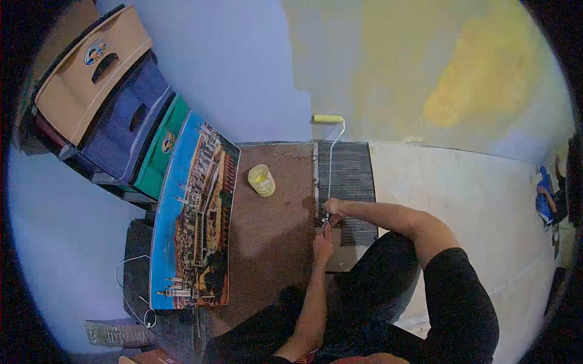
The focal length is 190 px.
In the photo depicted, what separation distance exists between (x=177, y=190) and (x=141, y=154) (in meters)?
0.180

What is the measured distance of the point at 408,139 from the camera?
0.829m

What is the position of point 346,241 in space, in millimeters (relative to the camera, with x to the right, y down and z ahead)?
(206, 249, 713)

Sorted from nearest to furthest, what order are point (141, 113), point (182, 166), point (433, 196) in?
1. point (141, 113)
2. point (182, 166)
3. point (433, 196)

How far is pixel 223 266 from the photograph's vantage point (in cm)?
66.1

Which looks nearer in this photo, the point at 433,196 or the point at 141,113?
the point at 141,113

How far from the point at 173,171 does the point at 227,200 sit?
29.4 cm

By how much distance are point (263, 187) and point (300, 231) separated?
0.234m

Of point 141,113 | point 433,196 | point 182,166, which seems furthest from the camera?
point 433,196

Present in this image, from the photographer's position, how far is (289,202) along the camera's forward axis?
2.645 ft

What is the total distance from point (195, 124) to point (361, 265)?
0.775 m

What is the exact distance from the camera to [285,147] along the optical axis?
925 mm

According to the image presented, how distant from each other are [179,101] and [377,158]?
0.911 m

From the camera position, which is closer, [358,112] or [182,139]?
[182,139]

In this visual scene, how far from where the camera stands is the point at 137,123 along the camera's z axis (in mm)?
398

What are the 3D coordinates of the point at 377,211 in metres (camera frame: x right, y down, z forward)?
(0.201, 0.076, 0.426)

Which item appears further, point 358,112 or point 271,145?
point 271,145

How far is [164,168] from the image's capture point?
1.671 feet

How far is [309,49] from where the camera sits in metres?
0.604

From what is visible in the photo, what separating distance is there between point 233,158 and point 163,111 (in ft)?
1.424

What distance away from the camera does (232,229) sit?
759mm

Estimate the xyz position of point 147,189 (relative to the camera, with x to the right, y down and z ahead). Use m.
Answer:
(-0.458, 0.029, 0.444)

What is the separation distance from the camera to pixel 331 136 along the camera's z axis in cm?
86.0
